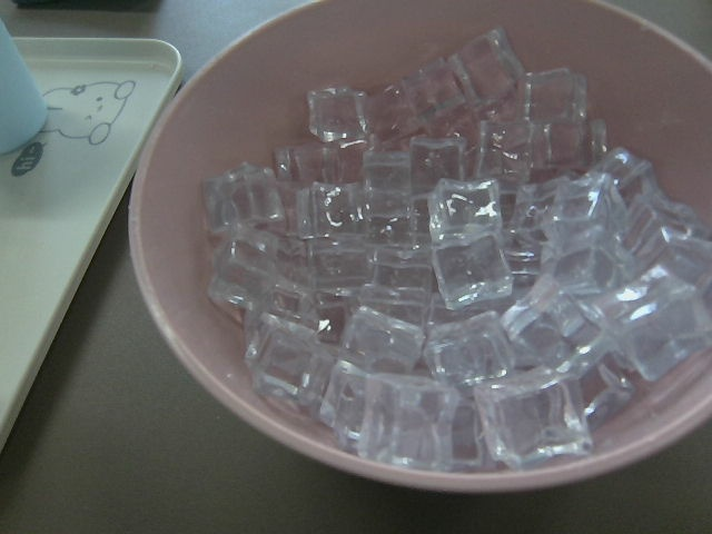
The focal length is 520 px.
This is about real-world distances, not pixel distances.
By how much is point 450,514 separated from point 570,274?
101 mm

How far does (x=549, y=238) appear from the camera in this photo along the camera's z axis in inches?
7.83

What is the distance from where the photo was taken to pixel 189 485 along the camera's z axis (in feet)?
0.686

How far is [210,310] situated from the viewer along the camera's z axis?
0.183 meters

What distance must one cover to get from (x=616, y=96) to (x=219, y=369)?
19.6cm

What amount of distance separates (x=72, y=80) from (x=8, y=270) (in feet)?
0.507

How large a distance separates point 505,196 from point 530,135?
0.101ft

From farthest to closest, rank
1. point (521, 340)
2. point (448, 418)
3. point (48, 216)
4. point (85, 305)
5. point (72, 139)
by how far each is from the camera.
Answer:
point (72, 139) → point (48, 216) → point (85, 305) → point (521, 340) → point (448, 418)

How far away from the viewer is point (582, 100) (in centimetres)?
22.5

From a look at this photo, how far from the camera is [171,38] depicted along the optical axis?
37.3cm

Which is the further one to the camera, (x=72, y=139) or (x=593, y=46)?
(x=72, y=139)

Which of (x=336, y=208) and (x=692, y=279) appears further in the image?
(x=336, y=208)

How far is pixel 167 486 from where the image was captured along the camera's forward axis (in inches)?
8.25

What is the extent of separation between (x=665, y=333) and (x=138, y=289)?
0.752 ft

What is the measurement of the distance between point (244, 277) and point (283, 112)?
0.080 meters

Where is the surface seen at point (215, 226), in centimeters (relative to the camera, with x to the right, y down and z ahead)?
(-5.4, -1.7, 19.8)

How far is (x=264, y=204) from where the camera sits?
20.7 centimetres

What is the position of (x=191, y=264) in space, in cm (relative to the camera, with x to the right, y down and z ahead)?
(-5.8, -0.2, 18.3)

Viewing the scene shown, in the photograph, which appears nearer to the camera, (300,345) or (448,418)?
(448,418)

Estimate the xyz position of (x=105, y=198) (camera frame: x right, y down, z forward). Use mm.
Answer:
(-143, -41, 294)

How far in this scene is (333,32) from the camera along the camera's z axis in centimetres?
22.6

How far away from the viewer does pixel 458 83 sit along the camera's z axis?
9.32 inches

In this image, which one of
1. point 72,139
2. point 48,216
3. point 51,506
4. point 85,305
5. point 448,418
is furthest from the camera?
point 72,139
